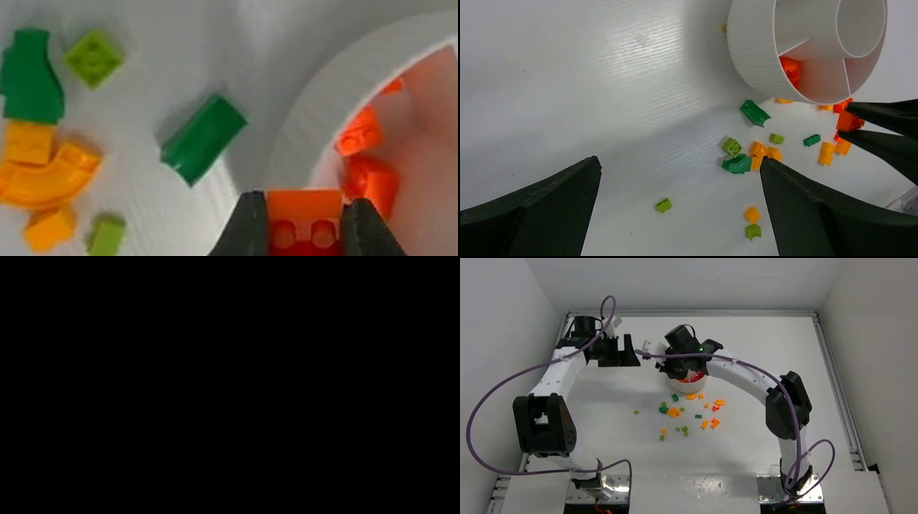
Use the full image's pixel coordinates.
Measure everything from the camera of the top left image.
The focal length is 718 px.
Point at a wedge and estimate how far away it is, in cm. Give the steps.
Position in the image: (362, 160)
Edges: (341, 167), (395, 197)
Size in pixels = √((395 - 341)² + (197 - 167)²) = 62 px
True size ≈ 2.2 cm
Depth = focal length × true size / size in pixels = 718 × 2.2 / 62 = 25.5 cm
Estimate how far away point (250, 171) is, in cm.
28.5
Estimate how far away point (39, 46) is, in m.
0.248
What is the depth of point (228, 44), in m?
0.274
